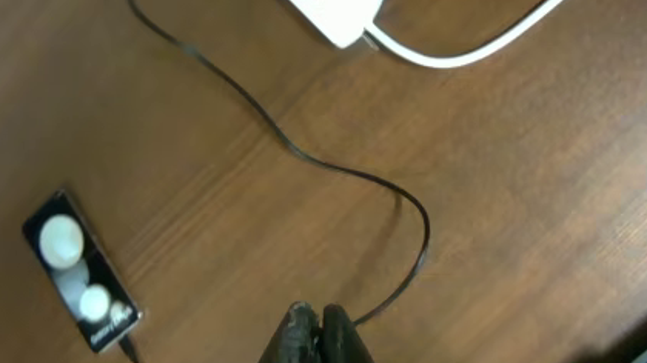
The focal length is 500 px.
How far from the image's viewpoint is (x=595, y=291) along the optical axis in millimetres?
397

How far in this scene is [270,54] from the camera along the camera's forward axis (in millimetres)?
468

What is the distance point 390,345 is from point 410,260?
75mm

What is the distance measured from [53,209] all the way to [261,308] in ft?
0.828

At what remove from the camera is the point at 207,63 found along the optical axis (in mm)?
485

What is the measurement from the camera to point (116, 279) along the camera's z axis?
510 mm

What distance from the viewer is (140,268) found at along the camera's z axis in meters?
0.507

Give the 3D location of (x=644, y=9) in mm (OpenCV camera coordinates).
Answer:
(252, -135, 382)

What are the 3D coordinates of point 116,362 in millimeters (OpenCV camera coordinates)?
(-209, 182, 516)

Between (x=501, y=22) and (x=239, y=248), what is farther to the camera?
(x=239, y=248)

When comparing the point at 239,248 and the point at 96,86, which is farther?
the point at 96,86

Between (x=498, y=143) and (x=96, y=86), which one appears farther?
(x=96, y=86)

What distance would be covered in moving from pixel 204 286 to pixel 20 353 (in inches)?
9.38

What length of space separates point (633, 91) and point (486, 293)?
0.198 meters

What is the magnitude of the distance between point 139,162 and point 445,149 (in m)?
0.303

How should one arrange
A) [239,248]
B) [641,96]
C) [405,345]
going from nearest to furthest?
[641,96], [405,345], [239,248]

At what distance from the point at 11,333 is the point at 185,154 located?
28.8cm

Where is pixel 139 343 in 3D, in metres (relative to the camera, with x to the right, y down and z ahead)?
(-0.184, 0.161, 0.508)

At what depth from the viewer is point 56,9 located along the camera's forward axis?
0.538 metres

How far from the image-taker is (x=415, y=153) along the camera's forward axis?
0.433 m

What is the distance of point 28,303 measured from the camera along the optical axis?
0.548 meters

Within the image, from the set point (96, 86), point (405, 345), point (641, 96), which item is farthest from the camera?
point (96, 86)

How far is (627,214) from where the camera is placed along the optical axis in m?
0.389
